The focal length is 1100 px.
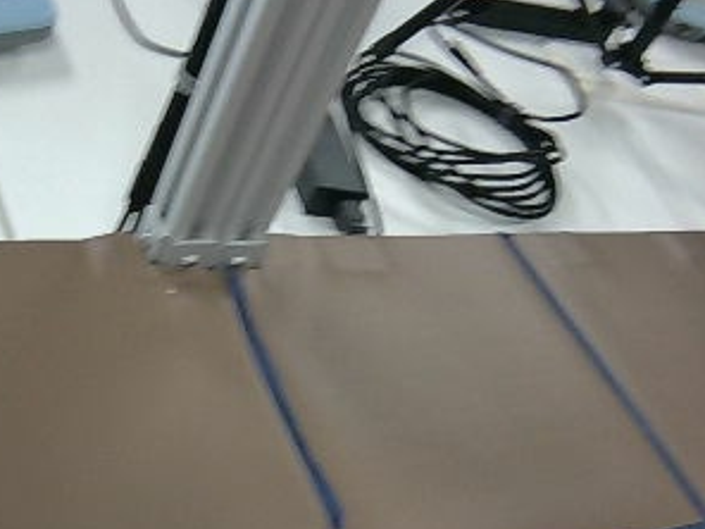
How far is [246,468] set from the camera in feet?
1.760

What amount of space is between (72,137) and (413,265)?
0.262m

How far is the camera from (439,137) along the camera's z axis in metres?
0.924

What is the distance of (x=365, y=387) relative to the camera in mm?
612

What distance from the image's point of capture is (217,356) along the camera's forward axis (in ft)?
1.898

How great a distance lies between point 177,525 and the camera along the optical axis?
49.7cm

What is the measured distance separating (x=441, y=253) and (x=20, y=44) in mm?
357

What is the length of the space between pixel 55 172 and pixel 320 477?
313 mm

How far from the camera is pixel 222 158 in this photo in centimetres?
55.2

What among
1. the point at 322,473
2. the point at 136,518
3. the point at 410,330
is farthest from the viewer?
the point at 410,330

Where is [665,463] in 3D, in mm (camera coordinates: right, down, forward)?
(188, 120, 678)

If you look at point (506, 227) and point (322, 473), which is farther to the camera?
point (506, 227)

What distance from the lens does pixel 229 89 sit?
0.521 m

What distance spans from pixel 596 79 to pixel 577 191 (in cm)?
22.1

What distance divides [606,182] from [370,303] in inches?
18.43

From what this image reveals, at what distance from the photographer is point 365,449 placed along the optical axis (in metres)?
0.580

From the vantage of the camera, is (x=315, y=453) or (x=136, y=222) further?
(x=136, y=222)

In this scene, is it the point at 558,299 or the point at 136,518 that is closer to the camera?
the point at 136,518

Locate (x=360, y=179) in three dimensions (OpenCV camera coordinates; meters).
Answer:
(0.006, -0.064, 0.842)

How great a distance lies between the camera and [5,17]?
0.785 metres

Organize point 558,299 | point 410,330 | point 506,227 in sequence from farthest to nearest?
1. point 506,227
2. point 558,299
3. point 410,330

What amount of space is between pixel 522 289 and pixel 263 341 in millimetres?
216

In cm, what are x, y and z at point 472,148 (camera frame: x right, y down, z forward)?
(9.9, -9.5, 92.6)
